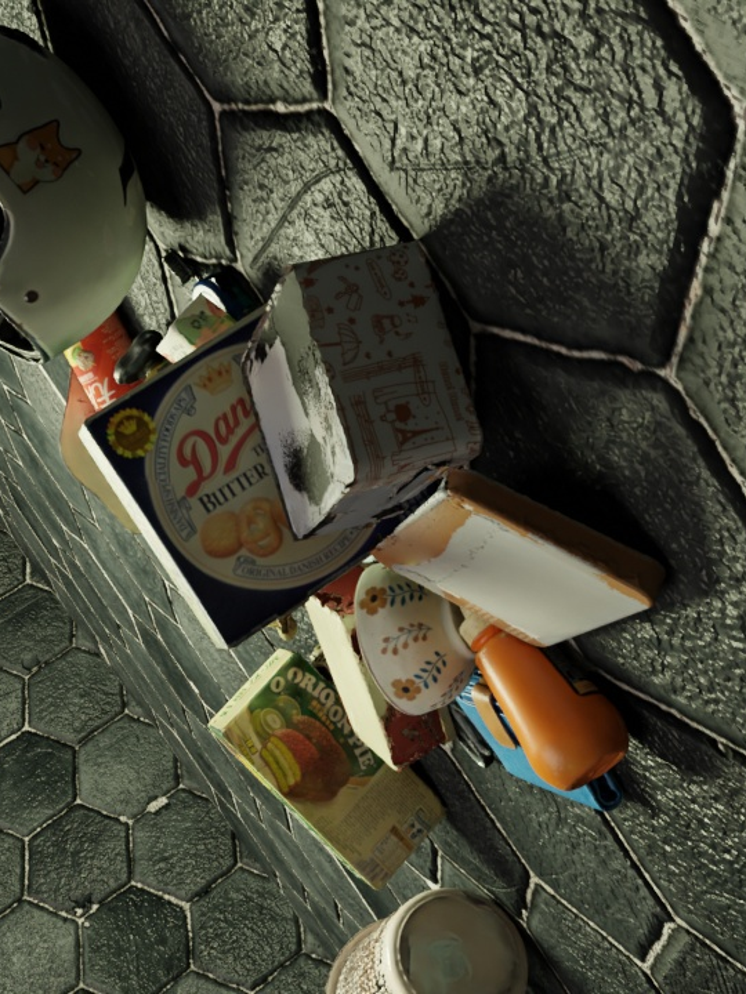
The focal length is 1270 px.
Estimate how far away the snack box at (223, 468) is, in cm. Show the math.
Edge pixels: (162, 371), (316, 593)
Real span ≈ 18.2 cm
Span in the image = √((316 − 162)² + (593 − 371)²) = 270 px
Depth = focal length × real span / span in the image = 1270 × 18.2 / 270 = 85.6 cm
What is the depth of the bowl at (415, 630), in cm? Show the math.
Edge pixels: (410, 579), (411, 715)
Real span ≈ 9.7 cm
Span in the image = √((411 − 410)² + (715 − 579)²) = 136 px
Depth = focal length × real span / span in the image = 1270 × 9.7 / 136 = 90.6 cm
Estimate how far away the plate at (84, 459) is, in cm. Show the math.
Edge pixels: (70, 371), (129, 530)
Real span ≈ 18.4 cm
Span in the image = √((129 − 70)² + (530 − 371)²) = 170 px
Depth = focal length × real span / span in the image = 1270 × 18.4 / 170 = 137.5 cm
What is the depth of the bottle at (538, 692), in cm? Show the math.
Edge pixels: (458, 626), (620, 762)
Real span ≈ 14.0 cm
Span in the image = √((620 − 458)² + (762 − 626)²) = 212 px
Depth = focal length × real span / span in the image = 1270 × 14.0 / 212 = 83.9 cm
